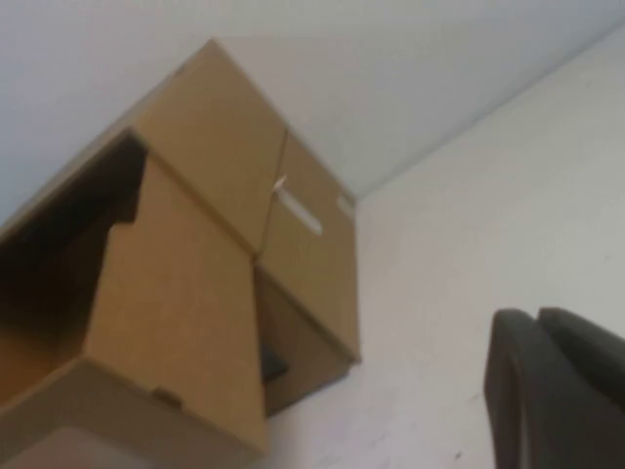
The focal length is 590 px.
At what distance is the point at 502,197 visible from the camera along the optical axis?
0.58m

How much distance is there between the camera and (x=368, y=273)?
0.65 meters

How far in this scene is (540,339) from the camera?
0.09m

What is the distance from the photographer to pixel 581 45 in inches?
27.33

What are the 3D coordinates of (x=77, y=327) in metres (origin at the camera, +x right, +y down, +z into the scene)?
(-0.234, 0.089, 0.612)

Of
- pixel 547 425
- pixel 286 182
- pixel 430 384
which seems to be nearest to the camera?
pixel 547 425

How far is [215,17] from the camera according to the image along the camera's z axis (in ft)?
2.16

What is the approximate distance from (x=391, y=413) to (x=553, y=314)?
368 mm

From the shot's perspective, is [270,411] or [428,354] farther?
[270,411]

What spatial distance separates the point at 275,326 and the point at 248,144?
20.0 centimetres

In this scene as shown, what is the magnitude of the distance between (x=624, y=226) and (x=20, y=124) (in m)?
0.65

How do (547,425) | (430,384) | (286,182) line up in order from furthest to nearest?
(286,182) > (430,384) > (547,425)

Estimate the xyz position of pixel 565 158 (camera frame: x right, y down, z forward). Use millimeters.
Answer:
(246, -78, 562)

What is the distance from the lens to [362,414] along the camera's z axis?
0.48 metres

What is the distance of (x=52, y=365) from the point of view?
1.957 ft

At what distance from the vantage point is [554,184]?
0.54 metres

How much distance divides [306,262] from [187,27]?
1.003 feet

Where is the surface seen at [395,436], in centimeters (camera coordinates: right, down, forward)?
(6.7, 14.4, 43.7)

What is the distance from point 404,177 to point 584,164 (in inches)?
10.51

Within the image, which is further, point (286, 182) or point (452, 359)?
point (286, 182)

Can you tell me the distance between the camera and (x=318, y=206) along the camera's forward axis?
0.67 m

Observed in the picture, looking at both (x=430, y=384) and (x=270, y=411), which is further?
(x=270, y=411)

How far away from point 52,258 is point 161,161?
9.40 inches
